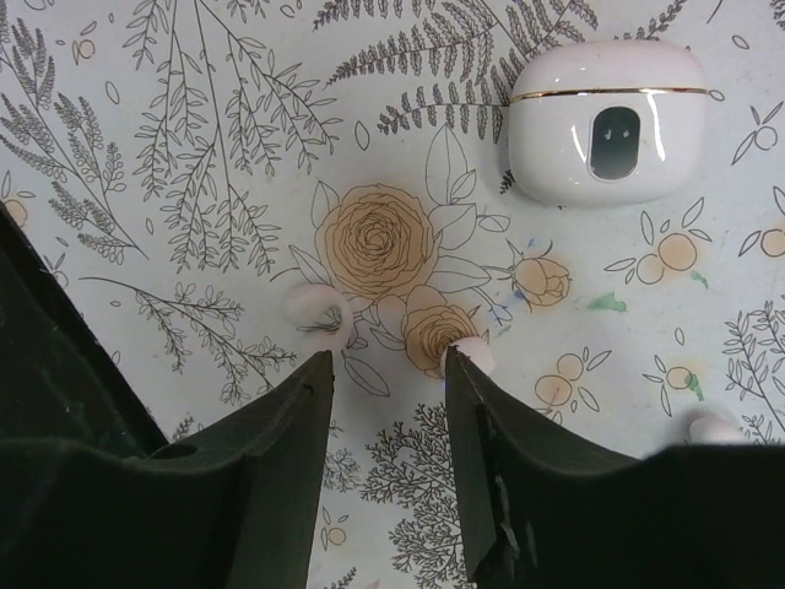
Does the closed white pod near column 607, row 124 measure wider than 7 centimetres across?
No
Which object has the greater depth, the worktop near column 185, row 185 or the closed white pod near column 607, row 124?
The worktop
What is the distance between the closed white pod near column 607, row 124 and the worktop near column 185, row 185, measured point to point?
138 millimetres
